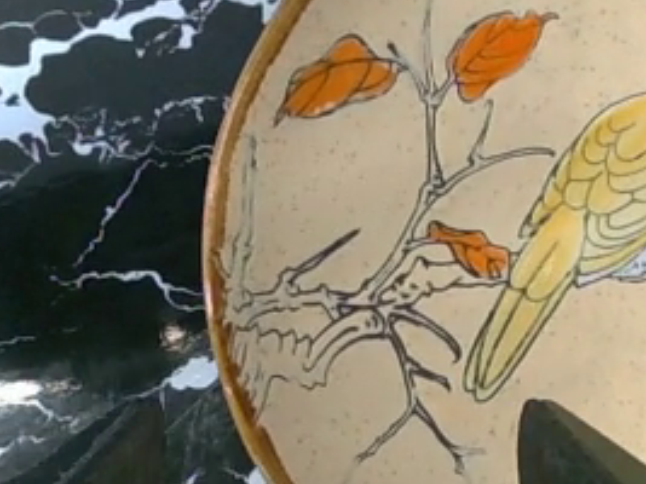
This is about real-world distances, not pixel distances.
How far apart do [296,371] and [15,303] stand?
4.22 inches

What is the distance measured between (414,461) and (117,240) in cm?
11.3

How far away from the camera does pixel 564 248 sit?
210 mm

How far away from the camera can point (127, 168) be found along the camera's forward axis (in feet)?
0.880

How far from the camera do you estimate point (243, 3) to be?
28.5 cm

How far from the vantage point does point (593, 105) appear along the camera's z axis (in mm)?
209

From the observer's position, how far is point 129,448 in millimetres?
127

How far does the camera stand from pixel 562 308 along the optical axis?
0.209m

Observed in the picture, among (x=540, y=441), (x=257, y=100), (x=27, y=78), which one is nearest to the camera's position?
(x=540, y=441)

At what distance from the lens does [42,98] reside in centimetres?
27.3

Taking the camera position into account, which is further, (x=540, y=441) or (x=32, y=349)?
(x=32, y=349)

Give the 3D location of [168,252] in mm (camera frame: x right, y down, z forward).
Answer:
(-42, 3, 262)

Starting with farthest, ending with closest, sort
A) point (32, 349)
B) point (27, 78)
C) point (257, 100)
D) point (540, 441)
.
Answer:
point (27, 78) → point (32, 349) → point (257, 100) → point (540, 441)

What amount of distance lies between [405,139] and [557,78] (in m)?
0.038

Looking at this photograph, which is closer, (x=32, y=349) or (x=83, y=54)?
(x=32, y=349)

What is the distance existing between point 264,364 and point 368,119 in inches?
2.08

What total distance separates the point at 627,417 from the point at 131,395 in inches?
4.95

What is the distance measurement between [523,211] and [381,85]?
0.043 m

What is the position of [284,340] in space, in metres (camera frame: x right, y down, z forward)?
(-0.007, 0.019, 0.182)

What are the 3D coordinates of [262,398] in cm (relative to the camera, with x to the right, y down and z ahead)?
(-1.1, 2.9, 17.7)

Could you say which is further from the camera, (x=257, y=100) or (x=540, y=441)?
(x=257, y=100)

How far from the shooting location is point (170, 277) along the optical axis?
0.260 metres

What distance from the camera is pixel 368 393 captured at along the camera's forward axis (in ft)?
0.620
